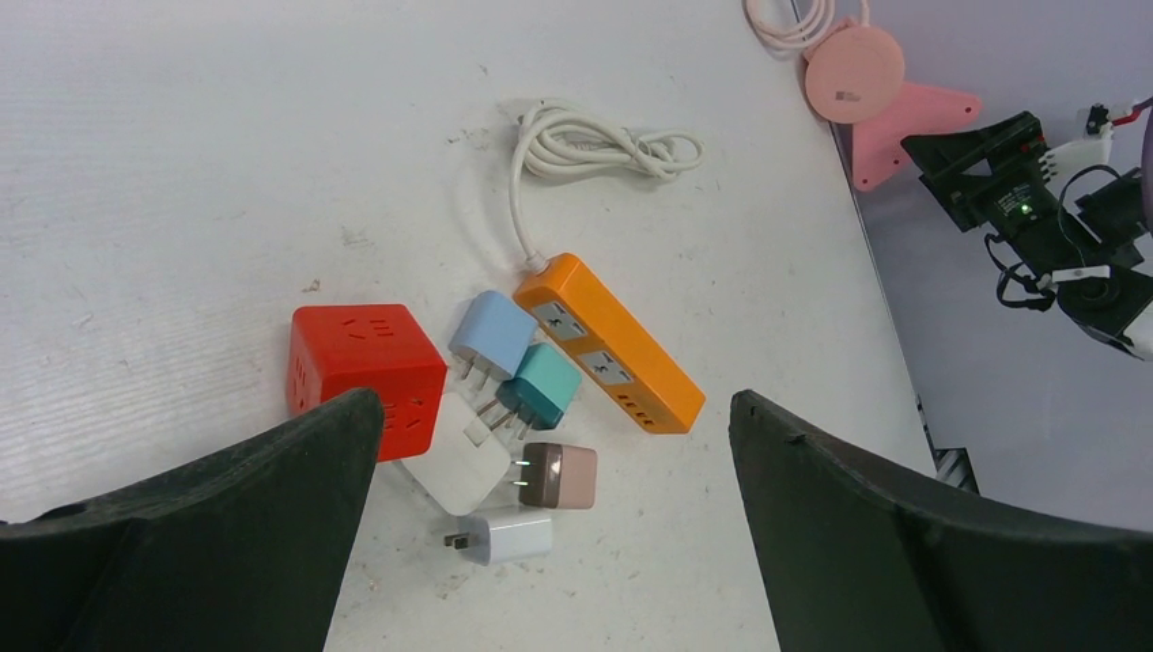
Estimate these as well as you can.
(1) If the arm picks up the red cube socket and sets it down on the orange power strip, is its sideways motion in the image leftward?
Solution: No
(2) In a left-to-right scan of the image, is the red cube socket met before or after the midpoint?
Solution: Before
